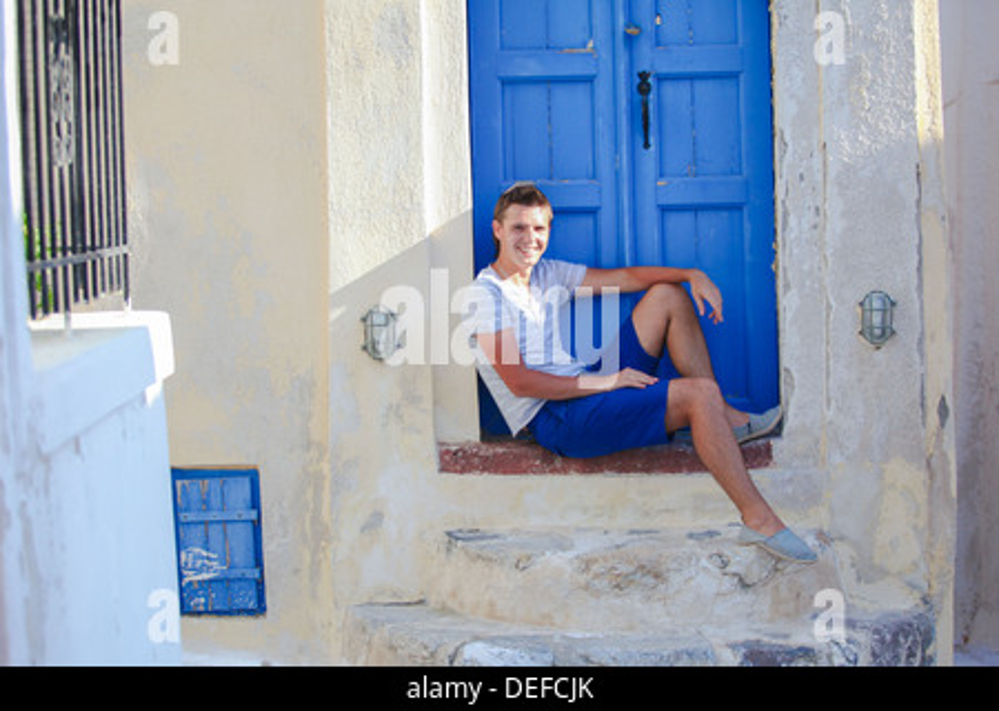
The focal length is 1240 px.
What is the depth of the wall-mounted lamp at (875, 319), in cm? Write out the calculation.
Endpoints: (877, 290), (877, 348)
True span ≈ 20.9 cm
Apparent span = 348 − 290 = 58 px
Depth = focal length × true span ÷ apparent span = 1240 × 20.9 ÷ 58 = 446.8 cm
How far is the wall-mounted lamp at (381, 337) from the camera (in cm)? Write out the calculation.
Endpoints: (380, 307), (380, 361)
True span ≈ 19.4 cm
Apparent span = 361 − 307 = 54 px
Depth = focal length × true span ÷ apparent span = 1240 × 19.4 ÷ 54 = 445.5 cm
